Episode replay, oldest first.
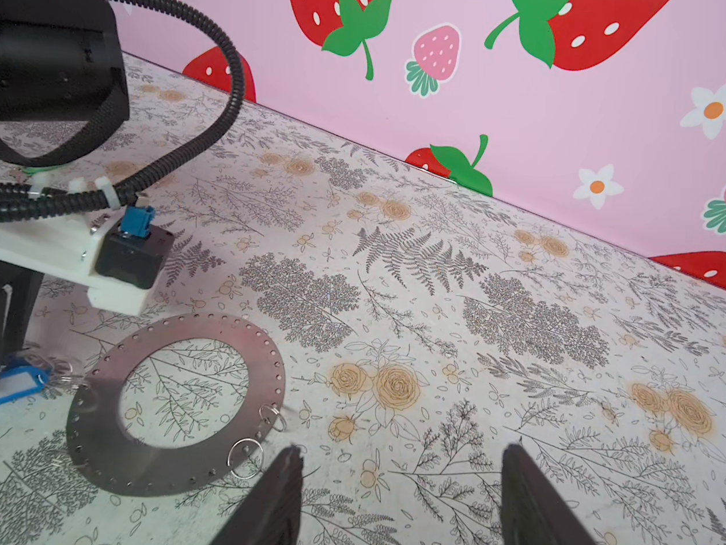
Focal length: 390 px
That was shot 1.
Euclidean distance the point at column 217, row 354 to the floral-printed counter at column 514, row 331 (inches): 10.9
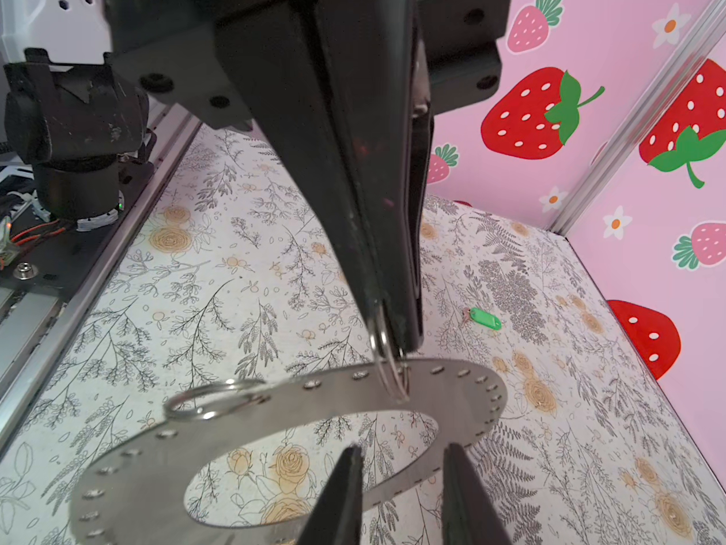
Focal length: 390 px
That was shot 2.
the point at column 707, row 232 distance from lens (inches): 21.4
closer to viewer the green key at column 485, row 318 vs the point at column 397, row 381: point at column 397, row 381
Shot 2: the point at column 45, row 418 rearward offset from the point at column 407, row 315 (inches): 8.0
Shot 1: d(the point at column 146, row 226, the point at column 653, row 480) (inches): 16.1
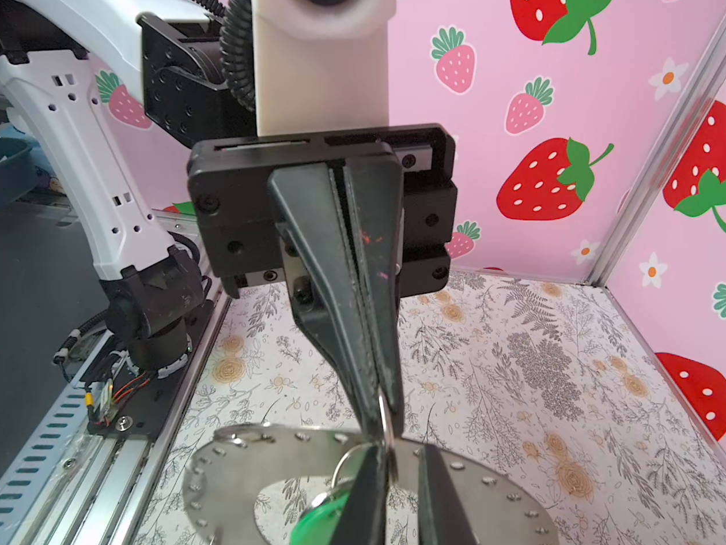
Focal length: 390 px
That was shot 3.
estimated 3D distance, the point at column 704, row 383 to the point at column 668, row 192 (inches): 12.5
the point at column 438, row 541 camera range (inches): 2.6
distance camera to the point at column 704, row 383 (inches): 22.4
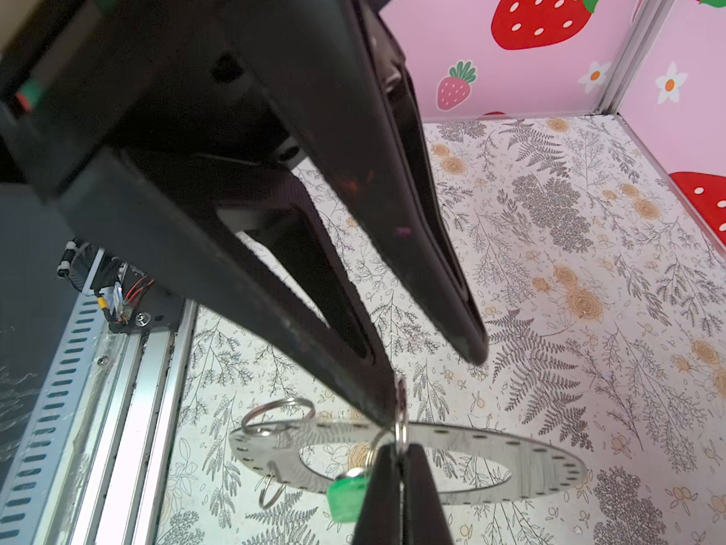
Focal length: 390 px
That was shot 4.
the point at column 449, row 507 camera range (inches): 14.0
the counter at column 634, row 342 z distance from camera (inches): 17.2
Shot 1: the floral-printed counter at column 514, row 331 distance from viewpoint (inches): 15.1
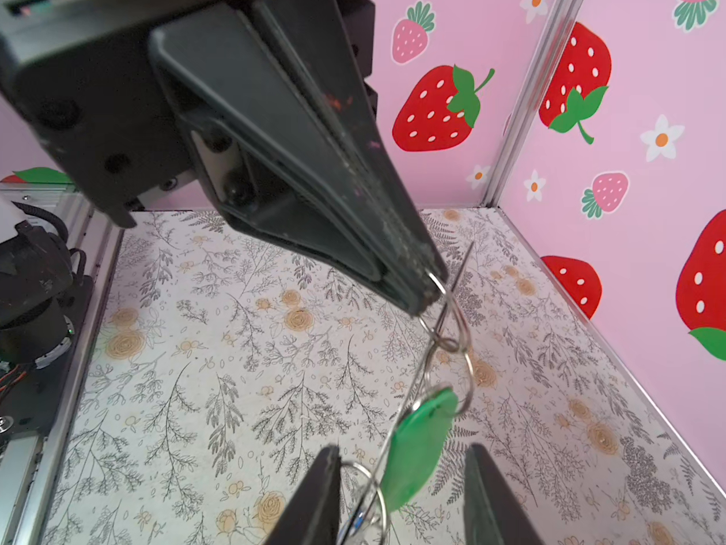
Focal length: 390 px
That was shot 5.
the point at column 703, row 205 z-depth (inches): 18.9
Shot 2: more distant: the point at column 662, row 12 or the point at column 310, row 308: point at column 662, row 12
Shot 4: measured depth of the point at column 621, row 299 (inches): 18.4
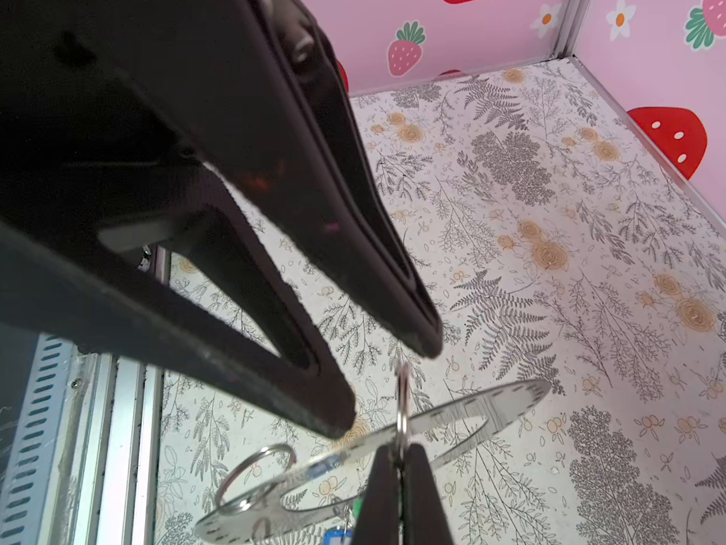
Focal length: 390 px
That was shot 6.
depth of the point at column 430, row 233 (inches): 20.0
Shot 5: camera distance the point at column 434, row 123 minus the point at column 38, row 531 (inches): 15.0
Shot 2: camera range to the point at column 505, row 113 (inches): 26.4
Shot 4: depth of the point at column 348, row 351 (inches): 3.9
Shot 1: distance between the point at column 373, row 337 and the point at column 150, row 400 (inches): 6.9
